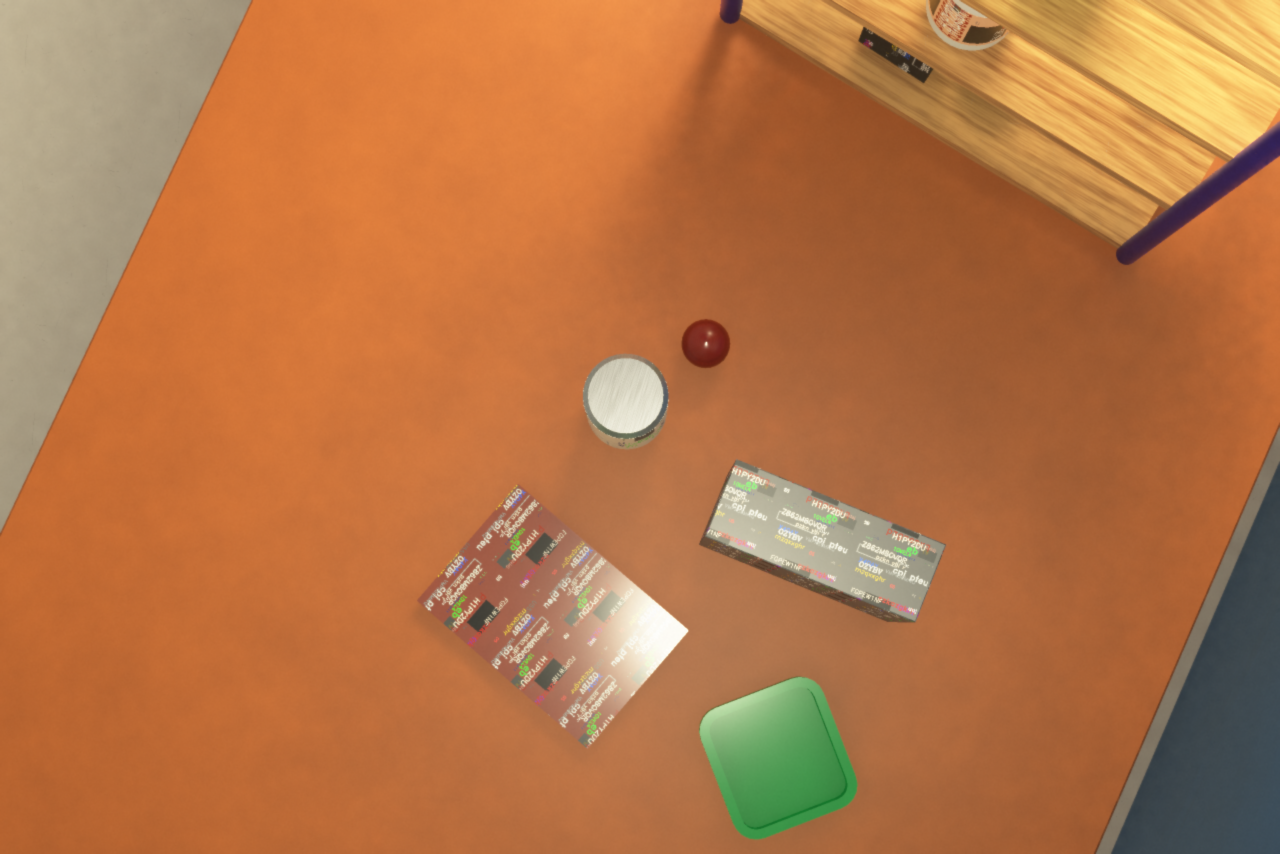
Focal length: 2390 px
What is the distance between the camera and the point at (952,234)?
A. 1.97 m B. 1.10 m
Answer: A
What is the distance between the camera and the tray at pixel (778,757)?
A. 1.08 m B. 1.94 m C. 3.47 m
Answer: B
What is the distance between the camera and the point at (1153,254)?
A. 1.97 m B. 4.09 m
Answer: A
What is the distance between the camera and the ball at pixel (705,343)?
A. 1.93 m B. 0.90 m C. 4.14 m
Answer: A
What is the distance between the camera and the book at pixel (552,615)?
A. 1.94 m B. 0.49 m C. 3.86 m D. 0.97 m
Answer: A
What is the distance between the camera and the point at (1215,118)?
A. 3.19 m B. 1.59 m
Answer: B
